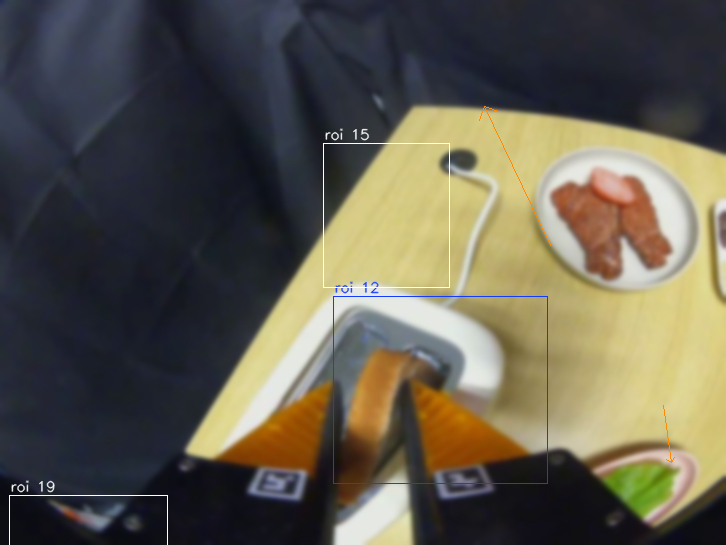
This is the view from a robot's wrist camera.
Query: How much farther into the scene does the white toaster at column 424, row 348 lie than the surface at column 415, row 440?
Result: ~2.9 inches
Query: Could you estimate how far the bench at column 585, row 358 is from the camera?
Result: ~10.1 inches
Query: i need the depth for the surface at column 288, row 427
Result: ~4.1 inches
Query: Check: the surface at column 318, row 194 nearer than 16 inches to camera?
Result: nope
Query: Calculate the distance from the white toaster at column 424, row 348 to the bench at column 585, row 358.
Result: ~8.1 inches
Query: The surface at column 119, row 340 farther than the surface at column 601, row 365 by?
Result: ~13.7 inches
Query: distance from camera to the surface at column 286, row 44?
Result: ~22.8 inches
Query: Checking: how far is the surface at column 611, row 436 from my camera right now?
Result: ~8.0 inches
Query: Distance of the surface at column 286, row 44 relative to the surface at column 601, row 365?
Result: ~34.7 inches
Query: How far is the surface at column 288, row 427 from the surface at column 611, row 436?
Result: ~11.7 inches
